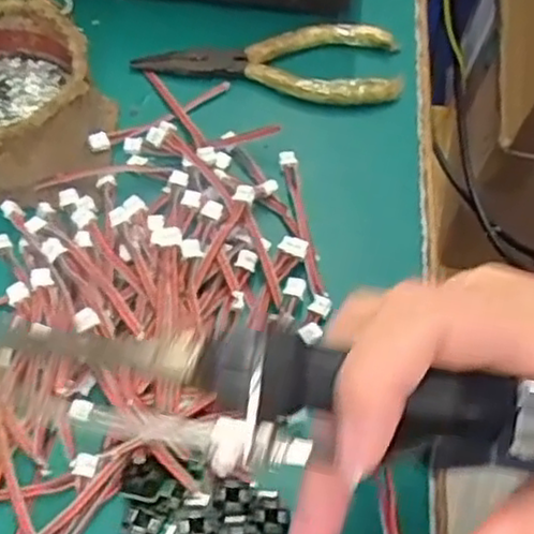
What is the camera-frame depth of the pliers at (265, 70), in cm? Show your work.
Opposite edges: (131, 63), (401, 90)
Real size across the line of sight ~ 13.7 cm
Size in the image = sqrt((401 - 131)**2 + (90 - 63)**2) = 271 px
Focal length ~ 750 px
Depth = focal length * real size / size in the image = 750 * 13.7 / 271 = 37.9 cm
